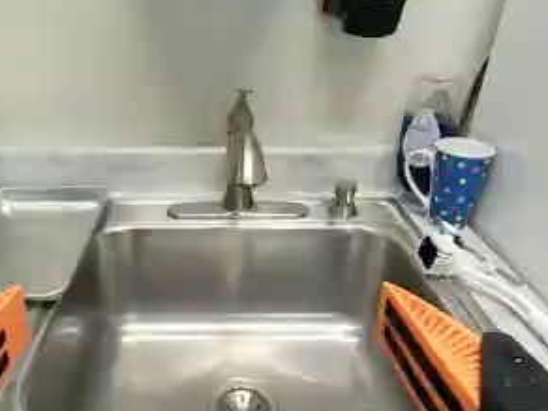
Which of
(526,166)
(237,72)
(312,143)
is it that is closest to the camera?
(526,166)

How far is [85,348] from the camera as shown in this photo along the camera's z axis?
24.18 inches

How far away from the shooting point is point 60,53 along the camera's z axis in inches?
27.63

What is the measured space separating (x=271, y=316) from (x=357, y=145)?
0.350 metres

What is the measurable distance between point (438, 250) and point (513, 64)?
0.303 metres

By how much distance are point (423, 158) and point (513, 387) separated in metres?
0.695

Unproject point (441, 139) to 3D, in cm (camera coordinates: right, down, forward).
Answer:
(26.6, -10.7, 77.4)

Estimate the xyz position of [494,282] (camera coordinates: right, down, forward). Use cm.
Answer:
(28.5, 10.1, 64.4)

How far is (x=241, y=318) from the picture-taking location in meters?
0.790

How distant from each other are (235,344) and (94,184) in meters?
0.386

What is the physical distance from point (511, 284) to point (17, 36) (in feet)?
2.709

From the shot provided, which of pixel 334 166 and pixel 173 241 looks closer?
pixel 173 241

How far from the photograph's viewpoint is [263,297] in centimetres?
79.0

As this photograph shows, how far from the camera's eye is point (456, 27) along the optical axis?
2.543ft

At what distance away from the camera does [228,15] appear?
720 mm

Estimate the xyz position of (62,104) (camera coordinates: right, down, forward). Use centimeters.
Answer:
(-37.7, -18.1, 74.1)

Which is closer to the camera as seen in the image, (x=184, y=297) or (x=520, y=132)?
(x=520, y=132)

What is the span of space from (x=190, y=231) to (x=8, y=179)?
0.366m

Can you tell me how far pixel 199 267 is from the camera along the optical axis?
75.5cm

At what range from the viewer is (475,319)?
606 mm

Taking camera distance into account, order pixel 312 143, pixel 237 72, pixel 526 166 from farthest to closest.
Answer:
1. pixel 312 143
2. pixel 237 72
3. pixel 526 166

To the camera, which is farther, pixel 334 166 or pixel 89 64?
pixel 334 166

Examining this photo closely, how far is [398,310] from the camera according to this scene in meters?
0.172
